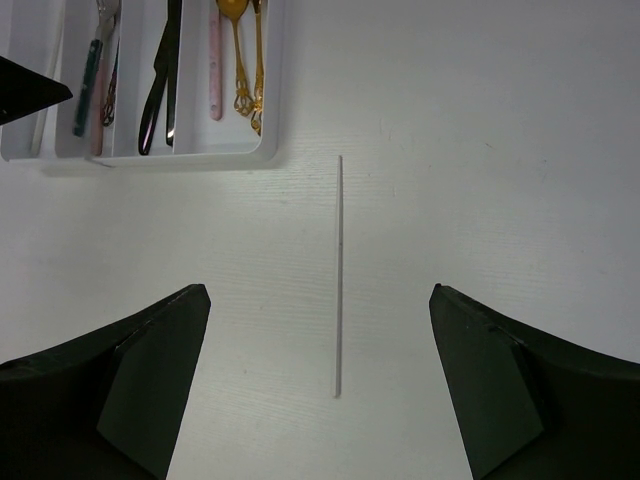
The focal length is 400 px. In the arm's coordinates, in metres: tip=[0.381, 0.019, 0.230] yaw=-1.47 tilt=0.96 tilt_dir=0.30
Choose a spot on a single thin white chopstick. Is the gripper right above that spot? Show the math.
Single thin white chopstick: pixel (339, 274)
Spot straight below the gripper: (390, 278)
Gap right in the picture ~ -0.048 m
Gap up in the picture ~ 0.004 m
Picture right, in the arm's axes = (cos(yaw), sin(yaw)) = (cos(-1.47), sin(-1.47)) = (0.101, -0.995)
Picture up, in the arm's axes = (-sin(yaw), cos(yaw)) = (0.995, 0.101)
Move = gap right * picture right + gap up * picture up = -0.048 * (0.101, -0.995) + 0.004 * (0.995, 0.101) = (-0.001, 0.048) m
New position = tip + move = (0.381, 0.019) + (-0.001, 0.048) = (0.380, 0.067) m
Distance to move = sqrt((-0.001)**2 + 0.048**2) = 0.048 m
Lined up (within 0.02 m)? 0.048 >= 0.02, so no
